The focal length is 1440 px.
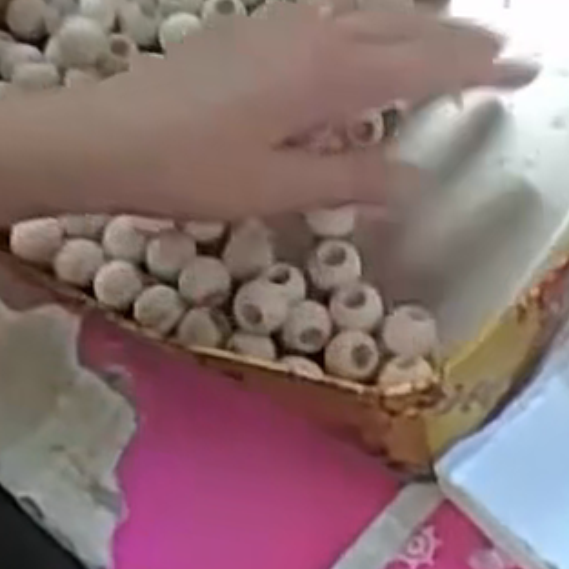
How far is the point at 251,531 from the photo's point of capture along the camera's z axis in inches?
20.04

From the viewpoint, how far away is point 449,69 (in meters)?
0.513

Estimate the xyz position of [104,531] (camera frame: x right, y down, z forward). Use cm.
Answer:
(-6.3, 8.8, 52.5)

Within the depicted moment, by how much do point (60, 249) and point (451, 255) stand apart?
0.150 metres

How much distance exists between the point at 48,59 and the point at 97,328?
119 millimetres

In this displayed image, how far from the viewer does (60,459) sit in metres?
0.540

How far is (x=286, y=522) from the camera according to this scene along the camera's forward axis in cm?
51.1

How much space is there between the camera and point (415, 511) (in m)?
0.504

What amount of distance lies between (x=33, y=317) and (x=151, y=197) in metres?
0.117

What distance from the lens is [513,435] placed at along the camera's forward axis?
0.512 meters

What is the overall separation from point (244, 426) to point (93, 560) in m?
0.071

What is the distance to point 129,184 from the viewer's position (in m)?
0.477

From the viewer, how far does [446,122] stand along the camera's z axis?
587mm

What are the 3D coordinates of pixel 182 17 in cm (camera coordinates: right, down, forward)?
(-4.3, -11.2, 60.7)

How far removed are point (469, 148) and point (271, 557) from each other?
0.615ft

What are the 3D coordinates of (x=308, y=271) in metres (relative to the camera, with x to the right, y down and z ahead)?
(0.009, -0.005, 0.541)

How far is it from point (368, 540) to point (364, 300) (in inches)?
3.43

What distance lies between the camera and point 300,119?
1.615 ft
